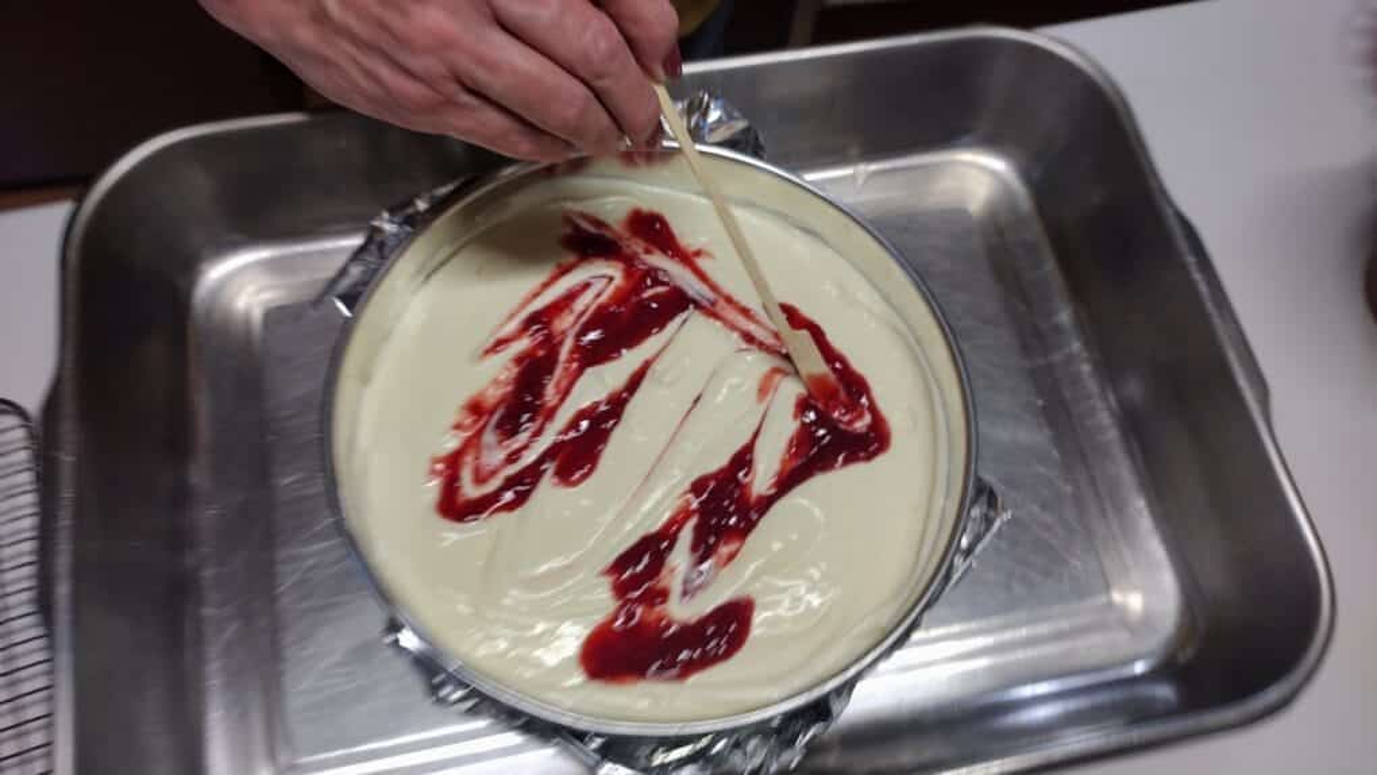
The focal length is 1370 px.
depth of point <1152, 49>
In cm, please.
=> 59.0 cm.
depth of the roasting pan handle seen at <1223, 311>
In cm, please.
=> 51.1 cm.
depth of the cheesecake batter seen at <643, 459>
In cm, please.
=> 49.1 cm.
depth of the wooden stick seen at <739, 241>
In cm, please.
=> 49.8 cm.
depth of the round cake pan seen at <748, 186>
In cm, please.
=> 53.3 cm.
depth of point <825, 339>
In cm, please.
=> 51.5 cm.
